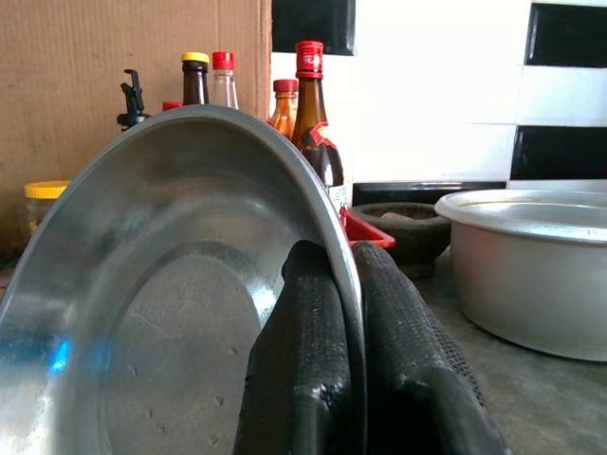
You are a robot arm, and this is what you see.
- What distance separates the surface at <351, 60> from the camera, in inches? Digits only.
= 23.4
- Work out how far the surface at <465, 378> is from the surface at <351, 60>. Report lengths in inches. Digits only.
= 23.8
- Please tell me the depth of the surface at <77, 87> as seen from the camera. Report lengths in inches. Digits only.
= 20.0
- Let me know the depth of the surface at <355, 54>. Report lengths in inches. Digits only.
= 23.4
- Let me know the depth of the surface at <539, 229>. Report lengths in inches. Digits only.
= 11.4
